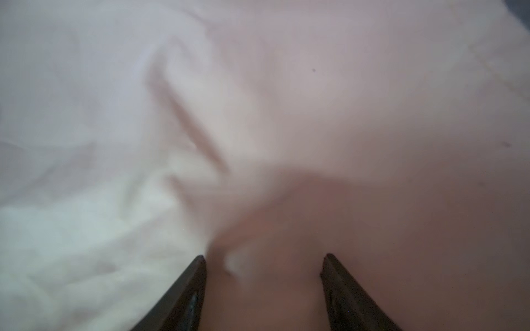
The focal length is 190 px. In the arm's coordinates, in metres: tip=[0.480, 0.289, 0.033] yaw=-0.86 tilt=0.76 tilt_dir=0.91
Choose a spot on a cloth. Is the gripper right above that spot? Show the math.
Cloth: pixel (260, 135)
Spot straight below the gripper: (264, 260)
Gap right in the picture: about -0.001 m
Gap up in the picture: about 0.072 m
Picture right, in the arm's axes = (cos(yaw), sin(yaw)) = (cos(-0.86), sin(-0.86)) = (0.652, -0.758)
Picture up, in the arm's axes = (-sin(yaw), cos(yaw)) = (0.758, 0.652)
Move = gap right * picture right + gap up * picture up = -0.001 * (0.652, -0.758) + 0.072 * (0.758, 0.652) = (0.054, 0.048) m
Goal = tip + move = (0.480, 0.289) + (0.054, 0.048) = (0.534, 0.337) m
Length of the move = sqrt(0.054^2 + 0.048^2) = 0.072 m
Lined up (within 0.02 m)? 0.072 >= 0.02, so no
